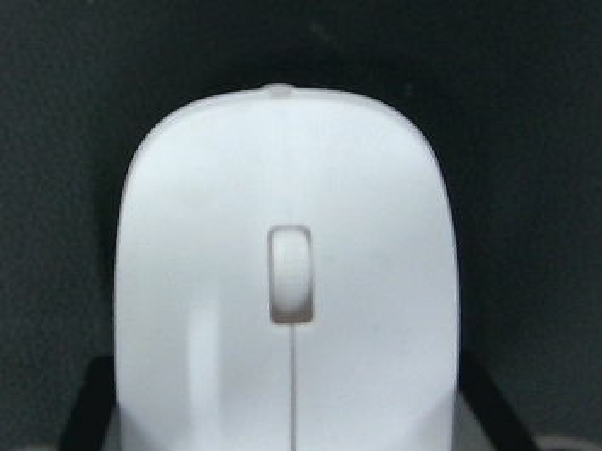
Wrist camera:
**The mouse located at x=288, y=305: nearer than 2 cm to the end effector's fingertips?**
No.

